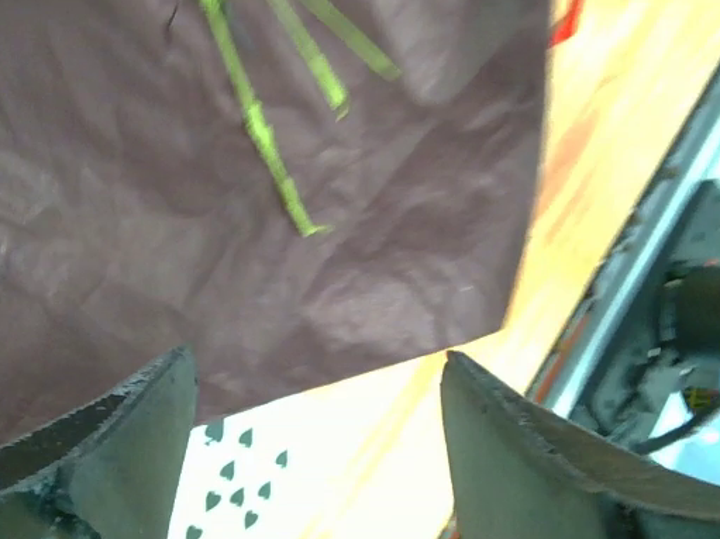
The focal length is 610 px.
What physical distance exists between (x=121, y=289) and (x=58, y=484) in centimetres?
12.0

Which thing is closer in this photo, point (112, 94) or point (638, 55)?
point (112, 94)

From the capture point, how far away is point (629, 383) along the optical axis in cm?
37.3

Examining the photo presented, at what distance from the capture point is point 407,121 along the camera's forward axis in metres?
0.265

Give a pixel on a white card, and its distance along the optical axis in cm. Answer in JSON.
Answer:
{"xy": [231, 524], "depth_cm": 22.2}

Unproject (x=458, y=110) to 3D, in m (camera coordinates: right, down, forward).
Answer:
(0.043, -0.071, 0.277)

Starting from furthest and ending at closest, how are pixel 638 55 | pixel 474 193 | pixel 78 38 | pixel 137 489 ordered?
1. pixel 638 55
2. pixel 474 193
3. pixel 78 38
4. pixel 137 489

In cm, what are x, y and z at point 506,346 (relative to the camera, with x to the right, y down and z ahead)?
(7.4, 4.0, 31.6)

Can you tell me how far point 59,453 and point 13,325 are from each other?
0.090 m

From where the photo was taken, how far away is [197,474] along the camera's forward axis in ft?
0.702

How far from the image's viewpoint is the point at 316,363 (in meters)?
0.236

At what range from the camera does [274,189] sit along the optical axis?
0.225m

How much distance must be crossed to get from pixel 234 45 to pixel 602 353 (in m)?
0.271

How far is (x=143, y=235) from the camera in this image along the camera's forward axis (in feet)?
0.611

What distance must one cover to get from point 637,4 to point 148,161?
0.329 metres

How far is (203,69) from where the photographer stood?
210 mm

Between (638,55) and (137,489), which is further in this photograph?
(638,55)

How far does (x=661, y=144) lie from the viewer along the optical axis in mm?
402
